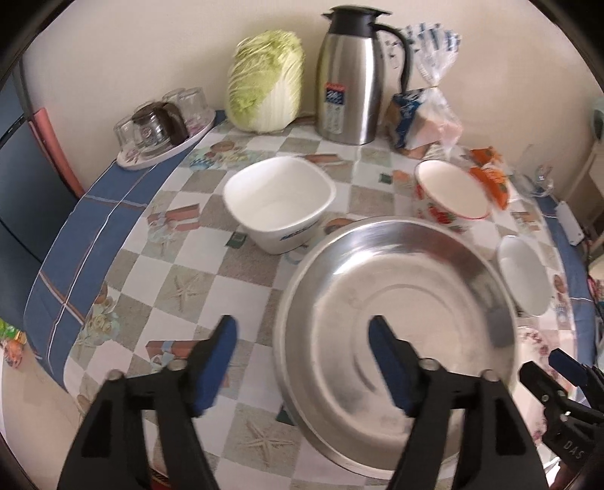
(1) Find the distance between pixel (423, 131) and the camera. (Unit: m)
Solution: 0.306
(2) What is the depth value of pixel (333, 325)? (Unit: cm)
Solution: 18.9
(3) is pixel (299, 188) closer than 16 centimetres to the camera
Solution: Nope.
